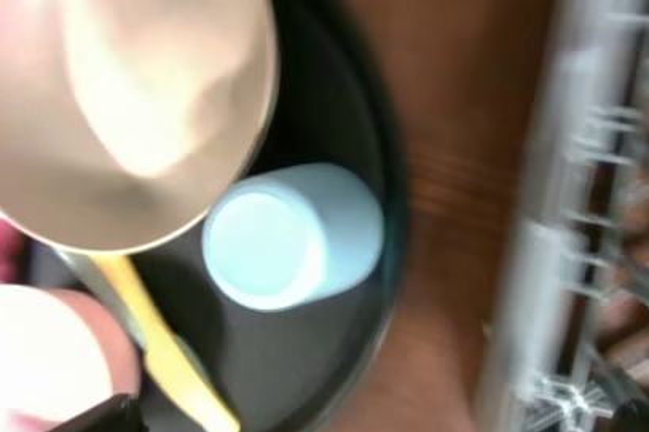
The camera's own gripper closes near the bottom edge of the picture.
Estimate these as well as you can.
Relative to the gripper, how far over to the left or right is the yellow utensil?
A. 12.5 cm to the left B. 12.5 cm to the right

A

Does the white cup at x=294, y=225 appear on the left or right relative to the tool tip?
A. right B. left

B

depth of the yellow utensil
A. 17.4 cm B. 9.6 cm C. 57.1 cm D. 31.6 cm

D

